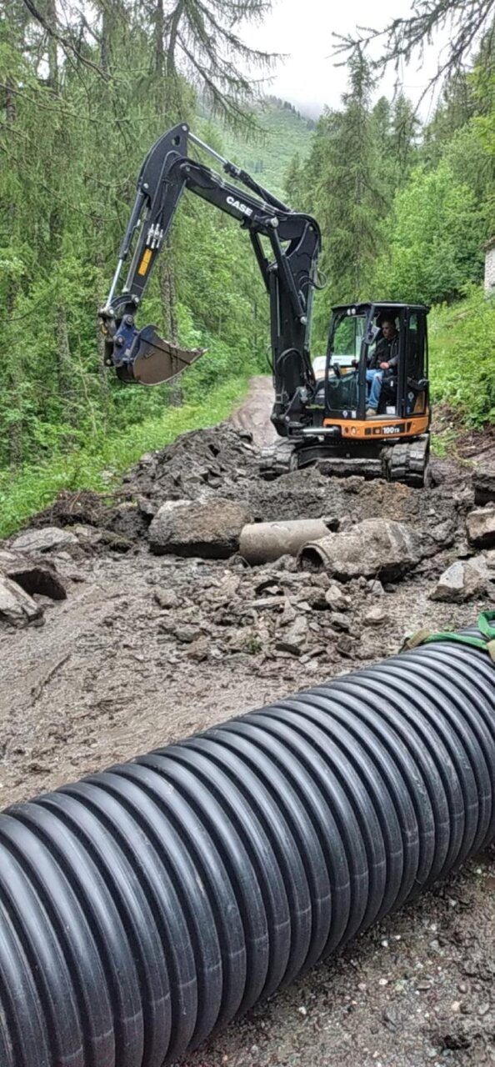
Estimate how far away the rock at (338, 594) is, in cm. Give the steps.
Edge pixels: (327, 588), (347, 610)
Actual size ≈ 20.3 cm
Apparent size = √((347 - 327)² + (610 - 588)²) = 30 px
Focal length ≈ 750 px
Depth = focal length × actual size / apparent size = 750 × 20.3 / 30 = 507.5 cm
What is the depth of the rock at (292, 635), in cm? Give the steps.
Edge pixels: (299, 615), (298, 655)
Actual size ≈ 24.4 cm
Apparent size = √((299 - 298)² + (655 - 615)²) = 40 px
Depth = focal length × actual size / apparent size = 750 × 24.4 / 40 = 457.5 cm
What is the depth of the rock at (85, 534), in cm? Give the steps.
Edge pixels: (71, 527), (101, 537)
Actual size ≈ 31.1 cm
Apparent size = √((101 - 71)² + (537 - 527)²) = 32 px
Depth = focal length × actual size / apparent size = 750 × 31.1 / 32 = 728.9 cm
